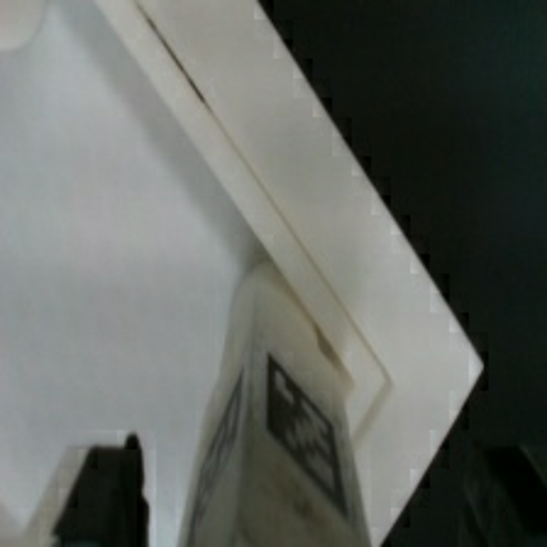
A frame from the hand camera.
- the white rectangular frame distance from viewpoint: 10 cm
